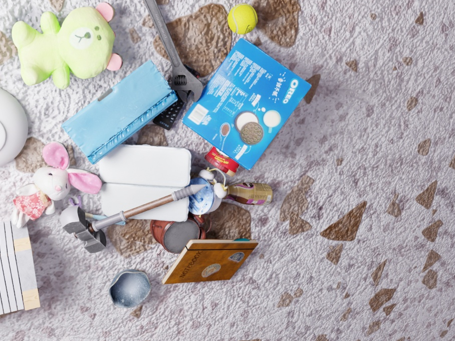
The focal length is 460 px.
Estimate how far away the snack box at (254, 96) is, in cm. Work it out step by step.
Opposite edges: (276, 61), (214, 147)
Real size ≈ 24.2 cm
Size in pixels = sqrt((276 - 214)^2 + (147 - 61)^2) = 106 px
Depth = focal length * real size / size in pixels = 460 * 24.2 / 106 = 105.0 cm
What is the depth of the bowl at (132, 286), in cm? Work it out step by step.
Opposite edges: (109, 288), (150, 288)
Real size ≈ 10.6 cm
Size in pixels = 150 - 109 = 41 px
Depth = focal length * real size / size in pixels = 460 * 10.6 / 41 = 118.9 cm
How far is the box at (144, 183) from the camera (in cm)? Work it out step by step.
Opposite edges: (97, 168), (191, 168)
Real size ≈ 21.3 cm
Size in pixels = 191 - 97 = 94 px
Depth = focal length * real size / size in pixels = 460 * 21.3 / 94 = 104.2 cm
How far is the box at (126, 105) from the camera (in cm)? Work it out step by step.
Opposite edges: (76, 145), (164, 78)
Real size ≈ 23.4 cm
Size in pixels = sqrt((164 - 76)^2 + (145 - 78)^2) = 111 px
Depth = focal length * real size / size in pixels = 460 * 23.4 / 111 = 97.0 cm
